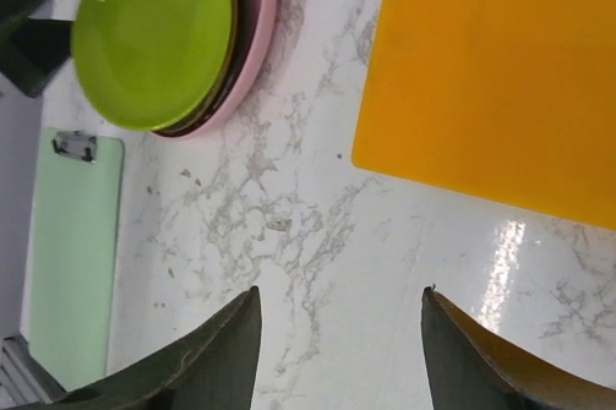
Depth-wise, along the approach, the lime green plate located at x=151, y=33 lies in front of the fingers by 293 mm.
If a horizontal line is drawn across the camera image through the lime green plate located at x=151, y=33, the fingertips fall below it.
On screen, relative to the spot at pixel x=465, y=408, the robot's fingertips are higher.
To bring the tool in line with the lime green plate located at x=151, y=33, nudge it left.
